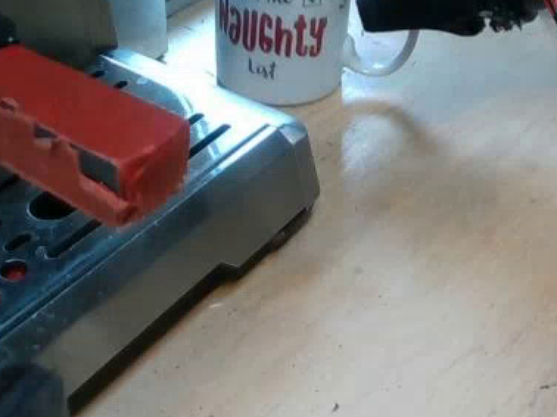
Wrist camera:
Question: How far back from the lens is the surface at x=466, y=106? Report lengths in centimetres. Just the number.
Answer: 55.3

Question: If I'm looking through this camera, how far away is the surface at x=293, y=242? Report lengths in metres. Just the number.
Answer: 0.443

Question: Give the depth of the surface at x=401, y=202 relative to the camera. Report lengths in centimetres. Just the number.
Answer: 47.2

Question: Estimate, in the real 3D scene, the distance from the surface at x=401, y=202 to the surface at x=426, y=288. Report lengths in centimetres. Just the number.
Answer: 6.6

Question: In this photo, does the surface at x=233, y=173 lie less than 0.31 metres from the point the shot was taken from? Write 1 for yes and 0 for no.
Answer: 0

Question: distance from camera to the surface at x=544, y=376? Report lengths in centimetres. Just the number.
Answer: 37.9

